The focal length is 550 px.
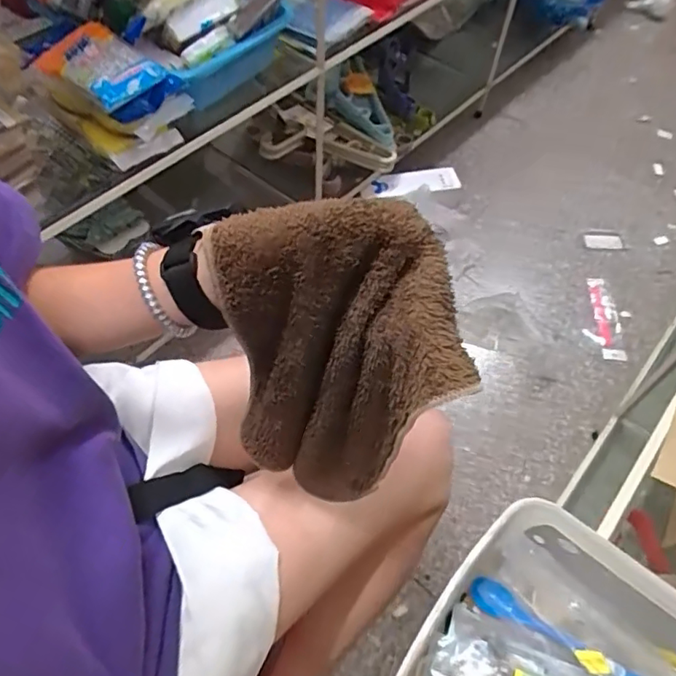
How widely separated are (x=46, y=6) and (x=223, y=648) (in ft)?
2.97

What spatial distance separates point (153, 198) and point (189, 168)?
356mm

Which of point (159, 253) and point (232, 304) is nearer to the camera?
point (232, 304)

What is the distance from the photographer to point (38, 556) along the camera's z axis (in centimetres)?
31.7

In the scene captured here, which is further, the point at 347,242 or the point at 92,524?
the point at 92,524

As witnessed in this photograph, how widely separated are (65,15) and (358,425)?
2.651 ft

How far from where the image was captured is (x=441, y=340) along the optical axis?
309 mm

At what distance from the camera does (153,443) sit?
0.50 meters

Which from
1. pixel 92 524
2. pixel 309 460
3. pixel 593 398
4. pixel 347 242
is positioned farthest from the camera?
pixel 593 398

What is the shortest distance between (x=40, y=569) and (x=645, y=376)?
0.97 metres

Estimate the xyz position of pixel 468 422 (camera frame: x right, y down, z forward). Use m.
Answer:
(0.249, 0.162, 1.054)

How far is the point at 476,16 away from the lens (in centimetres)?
168.3

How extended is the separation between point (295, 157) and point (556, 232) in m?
0.64

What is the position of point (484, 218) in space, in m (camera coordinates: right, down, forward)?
(0.365, -0.298, 1.371)

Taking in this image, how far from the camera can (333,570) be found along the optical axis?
533mm

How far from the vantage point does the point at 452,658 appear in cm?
41.6

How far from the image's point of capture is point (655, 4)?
5.471ft

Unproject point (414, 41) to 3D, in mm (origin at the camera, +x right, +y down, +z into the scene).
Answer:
(205, -798, 1481)

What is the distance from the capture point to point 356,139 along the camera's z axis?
4.079 feet

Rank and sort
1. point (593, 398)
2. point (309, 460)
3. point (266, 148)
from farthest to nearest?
point (266, 148), point (593, 398), point (309, 460)

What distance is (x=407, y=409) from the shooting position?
1.061 ft

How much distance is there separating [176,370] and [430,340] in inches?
13.81

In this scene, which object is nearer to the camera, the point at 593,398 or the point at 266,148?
the point at 593,398
